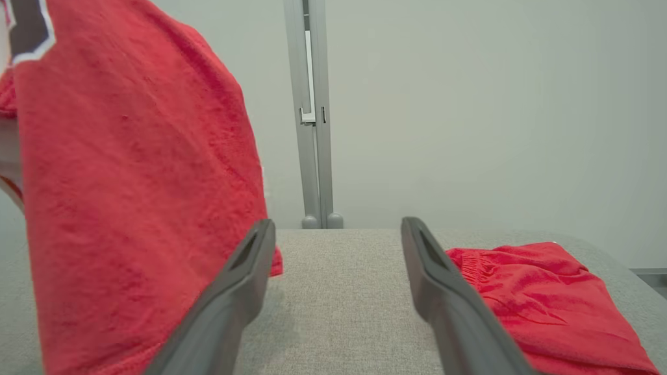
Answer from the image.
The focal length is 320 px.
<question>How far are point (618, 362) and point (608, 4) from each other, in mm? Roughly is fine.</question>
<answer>565</answer>
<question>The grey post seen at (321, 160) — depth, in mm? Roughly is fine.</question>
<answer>680</answer>
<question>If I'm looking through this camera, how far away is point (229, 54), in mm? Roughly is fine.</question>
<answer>597</answer>
